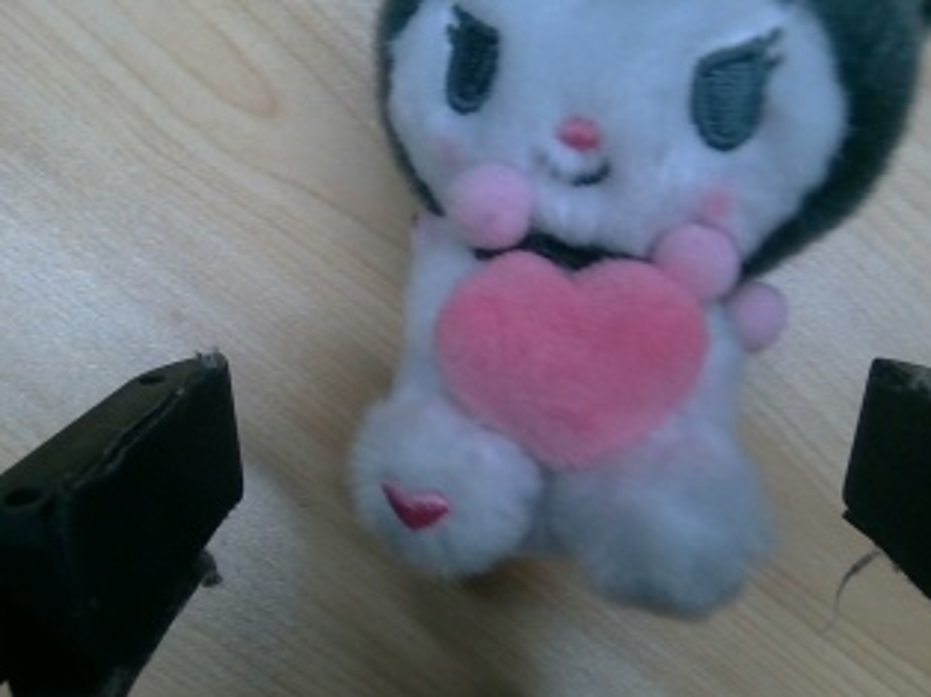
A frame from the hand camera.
Q1. How far does the plush toy lie from the point of view of this shot?
A1. 2.9 inches

Q2. open gripper how much for the pink heart at pixel (570, 348)?
A2. 1.1 inches

Q3. How far does the camera sit from the pink heart at pixel (570, 348)?
A3. 2.8 inches

